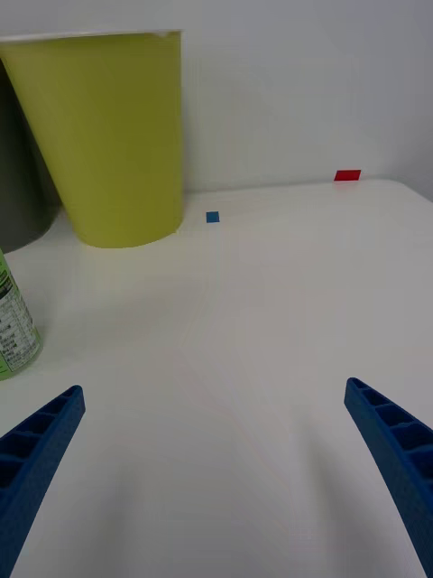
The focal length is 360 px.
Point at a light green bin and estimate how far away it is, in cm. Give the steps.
Pixel: (108, 136)
Edges: (90, 35), (99, 247)
Apparent span = sqrt((99 - 90)^2 + (247 - 35)^2) = 212 px
Real span ≈ 23.0 cm
Distance from the camera = focal length * real span / apparent span = 360 * 23.0 / 212 = 39.1 cm
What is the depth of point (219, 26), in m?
0.47
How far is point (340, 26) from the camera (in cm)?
48.0
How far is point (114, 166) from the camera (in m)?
0.39
